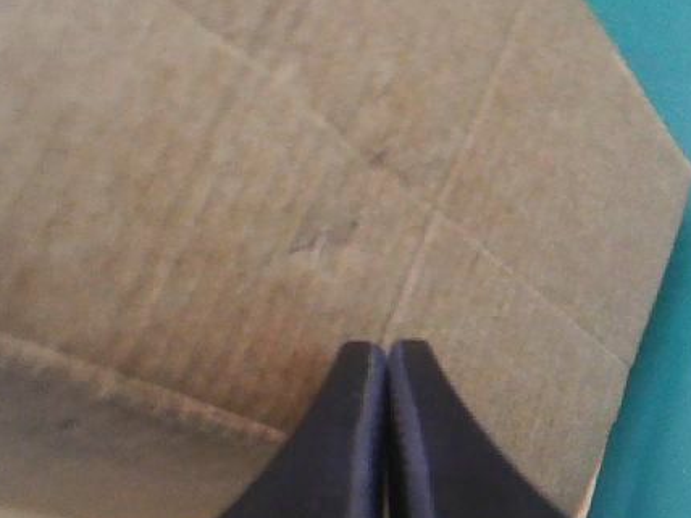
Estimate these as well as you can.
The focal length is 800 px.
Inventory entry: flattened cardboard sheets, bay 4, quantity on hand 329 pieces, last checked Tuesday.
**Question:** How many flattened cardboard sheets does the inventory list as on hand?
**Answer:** The inventory lists 329 pieces on hand.

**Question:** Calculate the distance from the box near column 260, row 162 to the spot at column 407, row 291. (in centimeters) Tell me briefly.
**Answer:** roughly 4.0 cm

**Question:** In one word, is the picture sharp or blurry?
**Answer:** Blurry

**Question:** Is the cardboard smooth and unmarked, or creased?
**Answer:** Creased

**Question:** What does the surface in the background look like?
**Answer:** It is a plain teal surface, visible along the right side of the photo.

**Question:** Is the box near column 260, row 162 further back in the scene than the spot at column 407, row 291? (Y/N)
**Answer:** N

